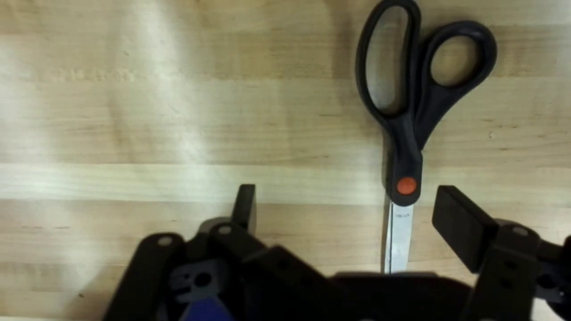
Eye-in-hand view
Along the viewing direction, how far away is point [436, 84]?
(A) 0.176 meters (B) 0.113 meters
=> (A) 0.176 meters
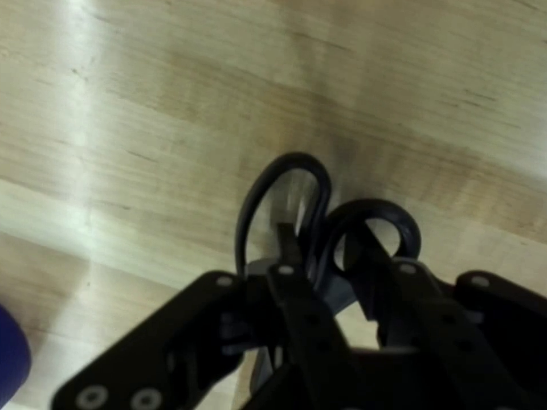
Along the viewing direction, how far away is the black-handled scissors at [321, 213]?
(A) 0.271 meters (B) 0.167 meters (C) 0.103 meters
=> (B) 0.167 meters
